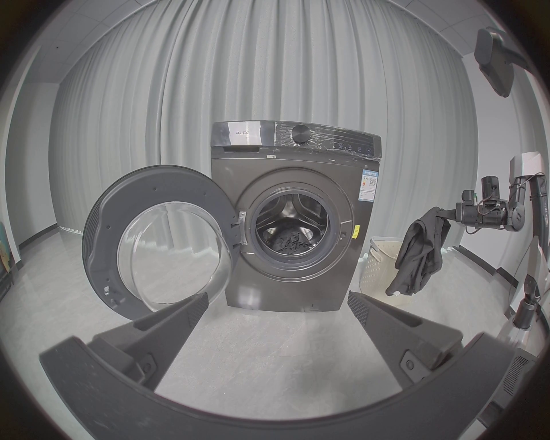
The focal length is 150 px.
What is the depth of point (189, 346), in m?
0.474
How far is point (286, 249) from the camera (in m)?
0.770
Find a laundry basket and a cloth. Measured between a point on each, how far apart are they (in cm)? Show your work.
Laundry basket: at (379, 274), depth ≈ 67.1 cm
Cloth: at (291, 242), depth ≈ 77.0 cm
Gap across the image ≈ 50.6 cm
Depth gap = 77.0 − 67.1 = 9.9 cm
Straight-line distance = √(gap across the image² + depth gap²) = √(50.6² + 9.9²) = 51.6 cm
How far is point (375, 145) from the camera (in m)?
0.431
